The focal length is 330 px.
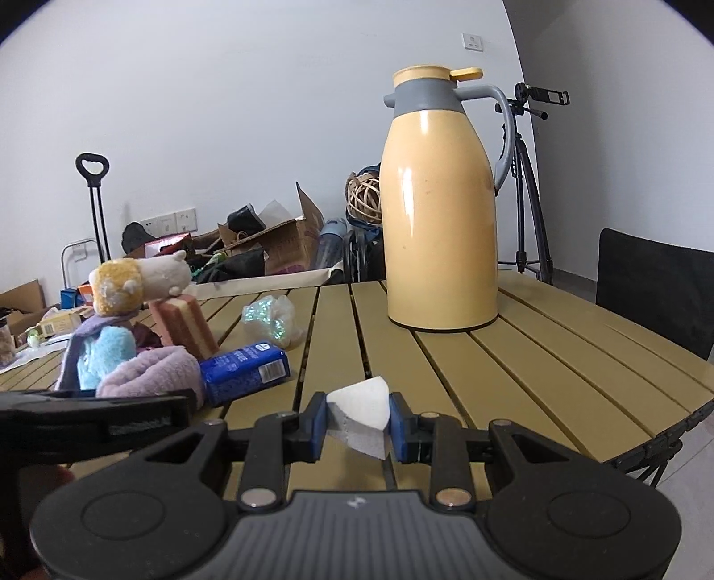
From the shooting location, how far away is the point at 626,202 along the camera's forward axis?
1.546 m

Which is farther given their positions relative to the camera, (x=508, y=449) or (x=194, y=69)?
(x=194, y=69)

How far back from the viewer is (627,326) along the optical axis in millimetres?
312

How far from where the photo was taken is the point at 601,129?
152.0cm

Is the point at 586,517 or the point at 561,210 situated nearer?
the point at 586,517

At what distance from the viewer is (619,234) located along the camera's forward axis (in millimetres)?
492

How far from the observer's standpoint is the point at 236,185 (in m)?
1.100

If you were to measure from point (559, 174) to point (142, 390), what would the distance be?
107.67 inches

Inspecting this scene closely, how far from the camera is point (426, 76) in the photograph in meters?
0.298

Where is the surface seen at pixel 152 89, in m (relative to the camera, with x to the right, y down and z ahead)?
(-0.857, -0.967, 0.922)

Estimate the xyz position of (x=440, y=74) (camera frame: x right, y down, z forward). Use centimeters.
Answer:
(9.4, -28.5, 29.6)

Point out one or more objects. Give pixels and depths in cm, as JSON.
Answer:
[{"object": "yellow flask", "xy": [442, 214], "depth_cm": 32.5}, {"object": "slatted bench", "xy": [558, 370], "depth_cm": 24.9}]

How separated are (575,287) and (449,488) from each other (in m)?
2.537

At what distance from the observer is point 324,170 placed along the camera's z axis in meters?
1.114

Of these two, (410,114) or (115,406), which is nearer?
(115,406)

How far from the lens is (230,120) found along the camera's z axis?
3.350 ft

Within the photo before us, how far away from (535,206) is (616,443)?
960 millimetres

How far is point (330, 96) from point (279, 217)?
529mm
